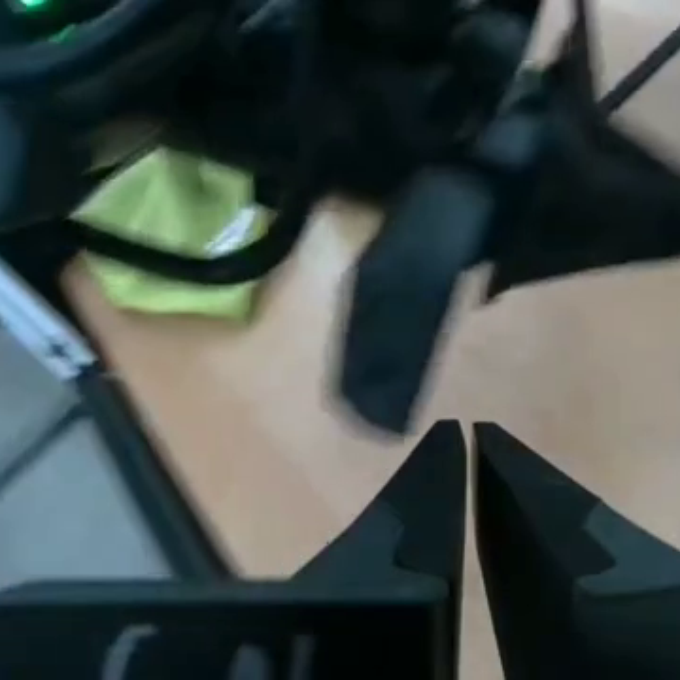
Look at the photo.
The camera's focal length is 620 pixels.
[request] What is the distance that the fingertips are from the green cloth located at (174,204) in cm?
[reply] around 34.5 cm
